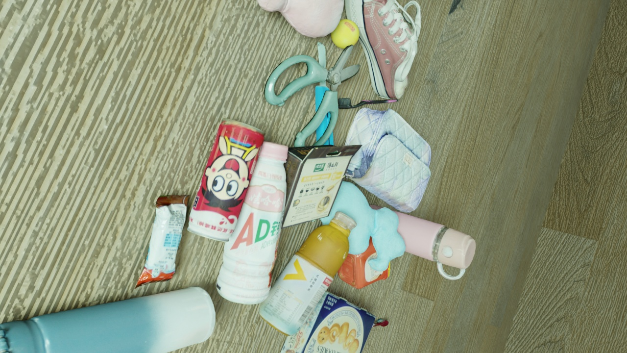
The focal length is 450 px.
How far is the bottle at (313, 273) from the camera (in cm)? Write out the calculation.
Edge pixels: (348, 216), (273, 327)
Actual size ≈ 19.6 cm
Size in the image = √((348 − 273)² + (327 − 216)²) = 134 px
Distance from the camera = focal length × actual size / size in the image = 450 × 19.6 / 134 = 65.8 cm
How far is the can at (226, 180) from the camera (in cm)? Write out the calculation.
Edge pixels: (244, 123), (205, 237)
Actual size ≈ 13.8 cm
Size in the image = √((244 − 205)² + (237 − 123)²) = 120 px
Distance from the camera = focal length × actual size / size in the image = 450 × 13.8 / 120 = 51.8 cm
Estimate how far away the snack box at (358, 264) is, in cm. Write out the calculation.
Edge pixels: (338, 277), (375, 249)
Actual size ≈ 8.0 cm
Size in the image = √((375 − 338)² + (277 − 249)²) = 46 px
Distance from the camera = focal length × actual size / size in the image = 450 × 8.0 / 46 = 78.3 cm
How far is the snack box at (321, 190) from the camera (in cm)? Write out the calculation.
Edge pixels: (318, 146), (318, 219)
Actual size ≈ 10.1 cm
Size in the image = 219 − 146 = 73 px
Distance from the camera = focal length × actual size / size in the image = 450 × 10.1 / 73 = 62.3 cm
